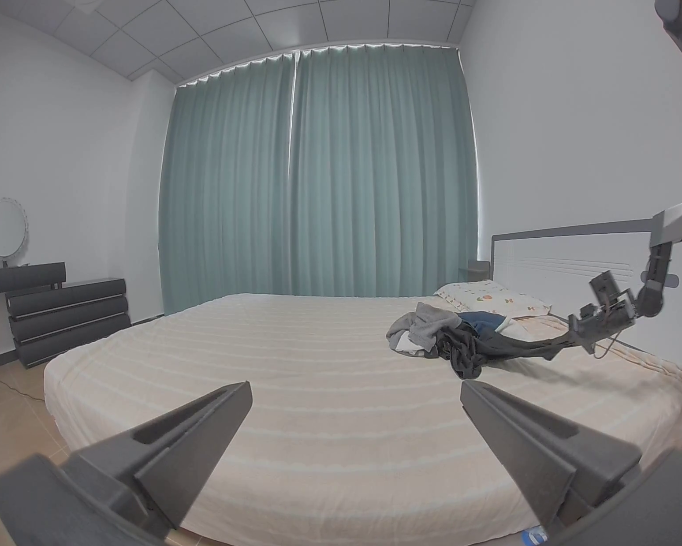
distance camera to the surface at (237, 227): 2.1 meters
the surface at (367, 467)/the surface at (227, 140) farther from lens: the surface at (227, 140)
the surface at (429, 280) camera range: 1.9 meters
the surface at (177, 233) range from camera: 2.2 meters
